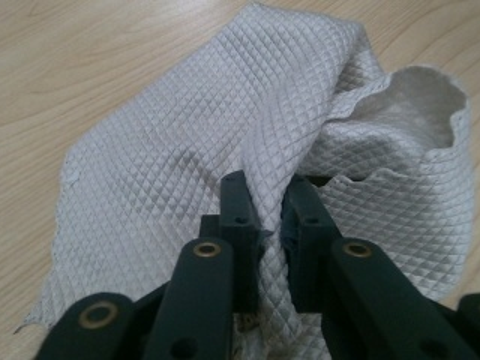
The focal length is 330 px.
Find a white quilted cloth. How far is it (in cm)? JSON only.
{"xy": [294, 108], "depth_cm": 9.3}
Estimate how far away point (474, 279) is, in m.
0.095
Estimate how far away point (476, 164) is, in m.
0.122
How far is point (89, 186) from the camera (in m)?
0.107
